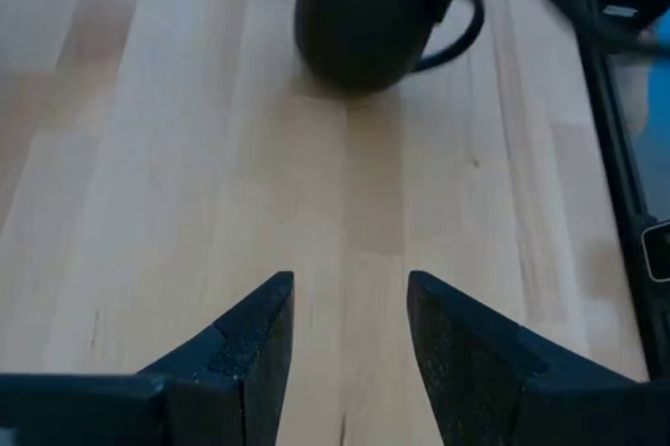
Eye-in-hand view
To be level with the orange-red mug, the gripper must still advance 21.6 cm.
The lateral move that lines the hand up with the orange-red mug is 3.2 cm right.
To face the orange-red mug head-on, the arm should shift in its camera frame up.
